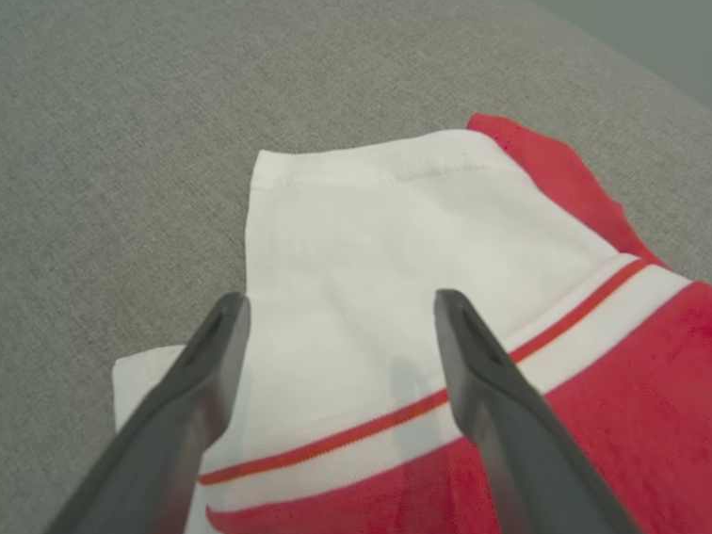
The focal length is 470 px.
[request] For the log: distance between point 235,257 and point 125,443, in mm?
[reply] They're about 120 mm apart.
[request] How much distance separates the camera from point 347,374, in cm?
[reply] Its depth is about 13.3 cm.
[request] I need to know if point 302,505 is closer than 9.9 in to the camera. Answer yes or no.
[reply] Yes.
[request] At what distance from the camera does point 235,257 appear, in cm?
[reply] Around 18.4 cm.
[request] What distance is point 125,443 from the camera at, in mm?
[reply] About 69 mm.
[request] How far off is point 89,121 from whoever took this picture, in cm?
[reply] 21.3 cm.
